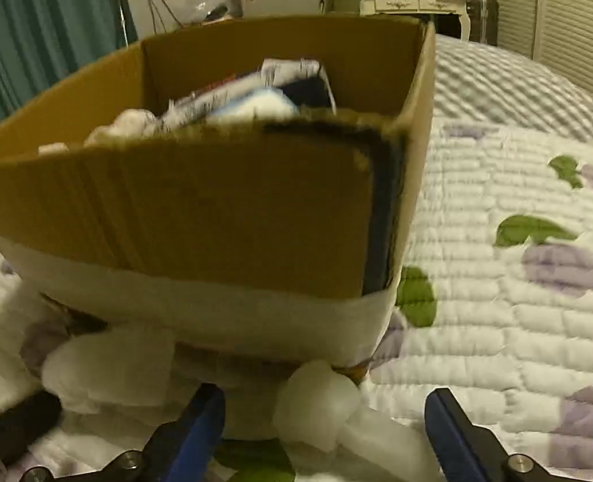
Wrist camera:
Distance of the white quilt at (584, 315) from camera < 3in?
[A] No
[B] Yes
A
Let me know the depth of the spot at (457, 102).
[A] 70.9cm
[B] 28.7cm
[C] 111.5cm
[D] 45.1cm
B
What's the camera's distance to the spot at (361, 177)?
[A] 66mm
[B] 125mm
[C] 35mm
A
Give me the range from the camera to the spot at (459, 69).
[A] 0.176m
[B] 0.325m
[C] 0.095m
B
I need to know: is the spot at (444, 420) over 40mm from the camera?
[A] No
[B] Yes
B
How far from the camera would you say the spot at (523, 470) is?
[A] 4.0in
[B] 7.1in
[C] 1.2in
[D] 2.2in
D
